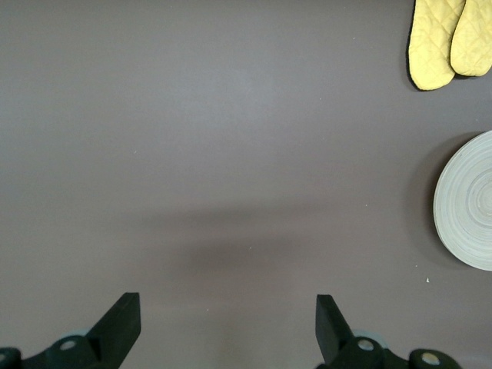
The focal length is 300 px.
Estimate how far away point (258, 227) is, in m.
0.604
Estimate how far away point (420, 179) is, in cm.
60.9
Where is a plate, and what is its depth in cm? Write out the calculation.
Location: (463, 190)
Edge pixels: (462, 146), (462, 260)
Apparent span = 260 - 146 = 114 px
Real span ≈ 23.7 cm
Distance from the camera = focal length · real span / apparent span = 300 · 23.7 / 114 = 62.4 cm
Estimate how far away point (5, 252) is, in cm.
59.3
